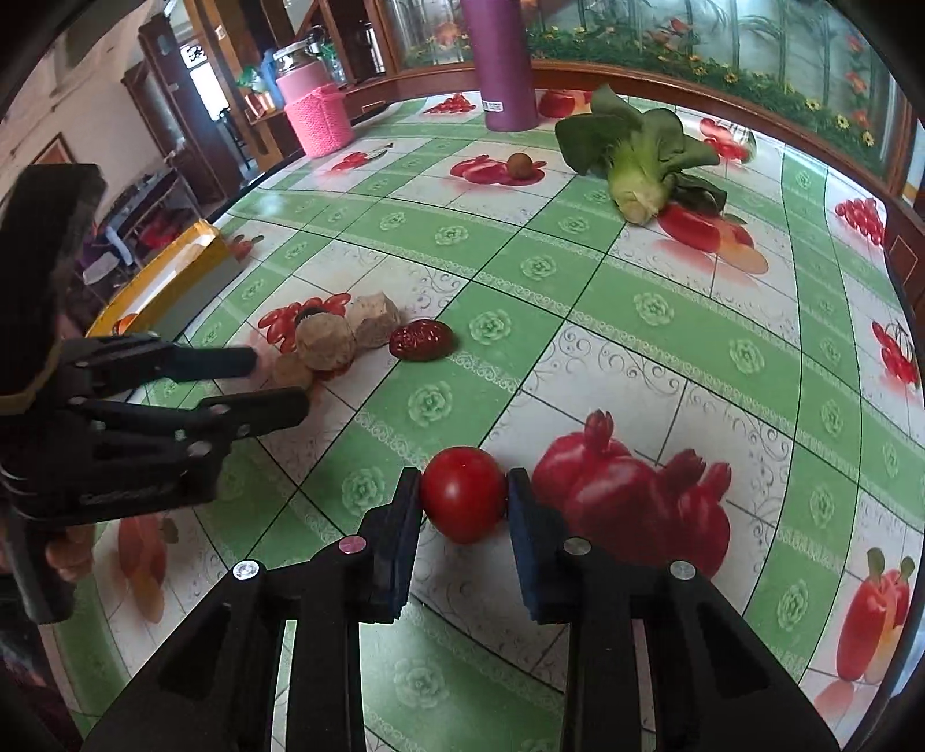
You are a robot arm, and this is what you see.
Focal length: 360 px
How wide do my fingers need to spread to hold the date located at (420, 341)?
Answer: 2.1 cm
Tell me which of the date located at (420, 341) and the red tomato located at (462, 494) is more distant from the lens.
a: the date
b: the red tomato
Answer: a
